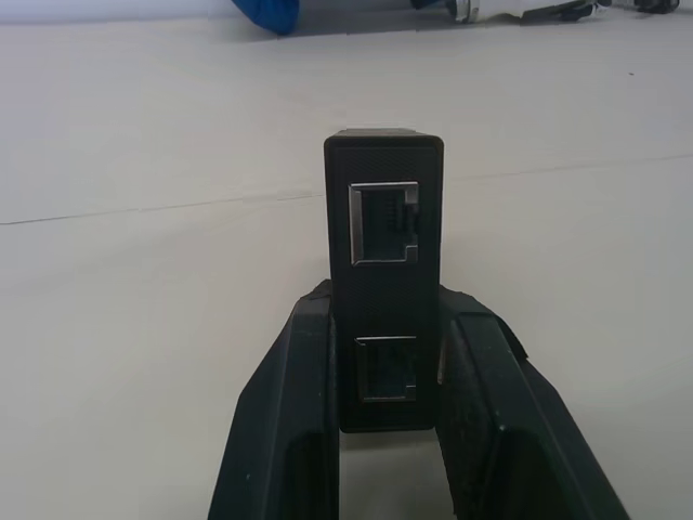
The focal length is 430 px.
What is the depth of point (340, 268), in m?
0.08
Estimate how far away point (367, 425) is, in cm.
8.3
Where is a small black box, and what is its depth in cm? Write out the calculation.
Position in the image: (383, 282)
Edges: (331, 280), (439, 280)
Size in the image = 439 - 331 = 108 px
Real size: about 2.0 cm
Distance from the camera = focal length * real size / size in the image = 430 * 2.0 / 108 = 8.0 cm
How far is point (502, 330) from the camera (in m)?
0.07
